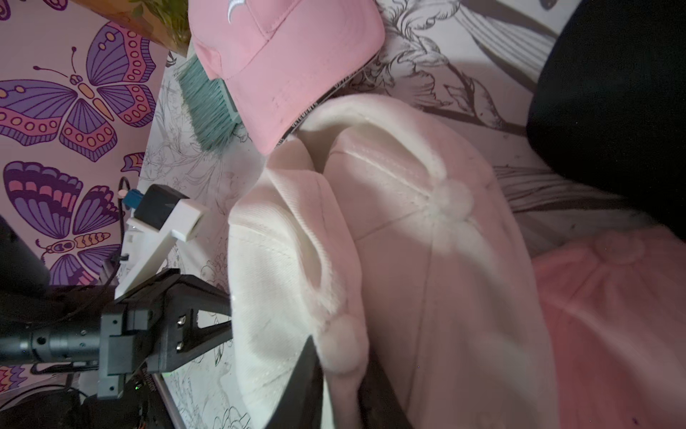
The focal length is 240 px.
Suppose a person claims the teal brush seen at (x=207, y=100) is closer to the lens than the smoother cream crown seen at (x=445, y=278). Is that person right or wrong? Format: JSON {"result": "wrong"}
If I want a cropped picture showing the smoother cream crown seen at (x=445, y=278) without the pink cap seen at (x=289, y=63), should I cut from the right or left side? Format: JSON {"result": "left"}
To come at the smoother cream crown seen at (x=445, y=278) from its side facing the gripper, should you approach it from its right or left, in the camera's view? Format: JSON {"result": "left"}
Suppose you list the objects from nearest to farthest relative to the camera. Is the pink cap seen at (x=289, y=63) listed later than the teal brush seen at (x=207, y=100)? Format: JSON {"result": "no"}
Taking x to grow rightward, would the offset dx = x_centre - x_object for the teal brush seen at (x=207, y=100) be negative or positive? Format: JSON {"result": "positive"}
